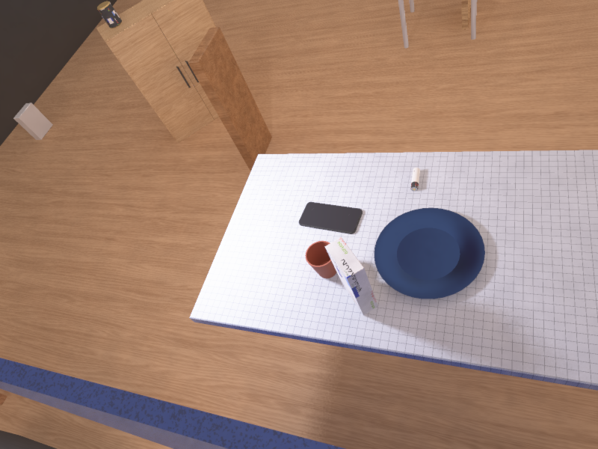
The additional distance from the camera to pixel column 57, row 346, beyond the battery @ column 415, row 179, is 102.5 cm.
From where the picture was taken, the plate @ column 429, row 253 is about 100.8 cm away.
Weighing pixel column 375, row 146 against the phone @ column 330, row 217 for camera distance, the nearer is the phone @ column 330, row 217.
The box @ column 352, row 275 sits 84.4 cm from the camera.
